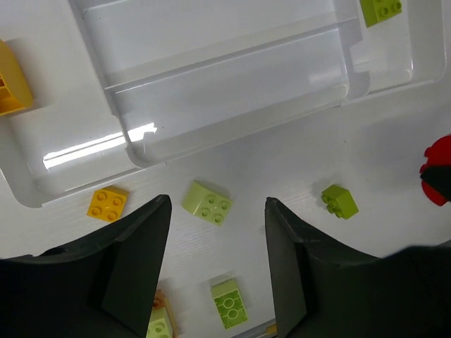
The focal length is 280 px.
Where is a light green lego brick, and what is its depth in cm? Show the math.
Pixel: (226, 295)
Opposite edges: (222, 283), (237, 325)
Apparent span = √((237 - 222)² + (325 - 283)²) = 45 px
Actual span ≈ 5.3 cm
Depth = focal length × actual span / apparent span = 280 × 5.3 / 45 = 33.0 cm
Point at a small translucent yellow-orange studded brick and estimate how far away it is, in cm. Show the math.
Pixel: (108, 201)
Opposite edges: (92, 198), (122, 208)
Apparent span = √((122 - 92)² + (208 - 198)²) = 32 px
Actual span ≈ 3.1 cm
Depth = focal length × actual span / apparent span = 280 × 3.1 / 32 = 27.1 cm
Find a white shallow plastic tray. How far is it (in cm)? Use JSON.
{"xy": [179, 77], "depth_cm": 28.6}
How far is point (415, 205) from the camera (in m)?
0.379
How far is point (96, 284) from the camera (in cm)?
6.9
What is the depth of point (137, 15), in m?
0.268
